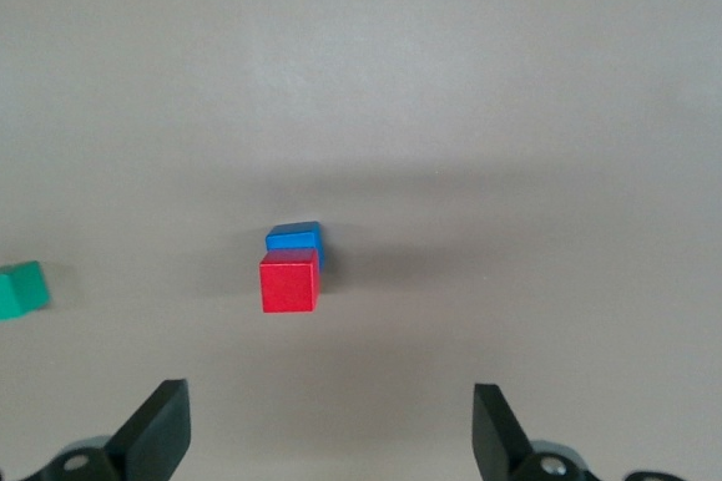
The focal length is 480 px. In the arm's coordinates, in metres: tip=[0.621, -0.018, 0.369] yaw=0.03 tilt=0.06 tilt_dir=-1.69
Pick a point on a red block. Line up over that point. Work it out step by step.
Red block: pixel (287, 271)
Spot straight below the gripper: (357, 211)
Offset right in the image ≈ -0.063 m
Offset up in the image ≈ -0.039 m
Image right, in the arm's axes = (cos(yaw), sin(yaw)) = (cos(0.03), sin(0.03)) = (1.000, 0.030)
Image up, in the arm's axes = (-sin(yaw), cos(yaw)) = (-0.030, 1.000)
Move = offset right × image right + offset up × image up = -0.063 × (1.000, 0.030) + (-0.039) × (-0.030, 1.000) = (-0.062, -0.041) m
Target = tip + move = (0.621, -0.018) + (-0.062, -0.041) = (0.559, -0.059) m
Distance to move = √((-0.062)² + (-0.041)²) = 0.074 m
Already lined up (within 0.02 m)? 0.074 ≥ 0.02, so no
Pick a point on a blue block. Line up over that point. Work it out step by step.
Blue block: pixel (302, 234)
Spot straight below the gripper: (357, 211)
Offset right in the image ≈ -0.056 m
Offset up in the image ≈ -0.016 m
Image right, in the arm's axes = (cos(yaw), sin(yaw)) = (cos(0.03), sin(0.03)) = (1.000, 0.030)
Image up, in the arm's axes = (-sin(yaw), cos(yaw)) = (-0.030, 1.000)
Move = offset right × image right + offset up × image up = -0.056 × (1.000, 0.030) + (-0.016) × (-0.030, 1.000) = (-0.056, -0.018) m
Target = tip + move = (0.621, -0.018) + (-0.056, -0.018) = (0.565, -0.036) m
Distance to move = √((-0.056)² + (-0.018)²) = 0.059 m
Already lined up (within 0.02 m)? 0.059 ≥ 0.02, so no
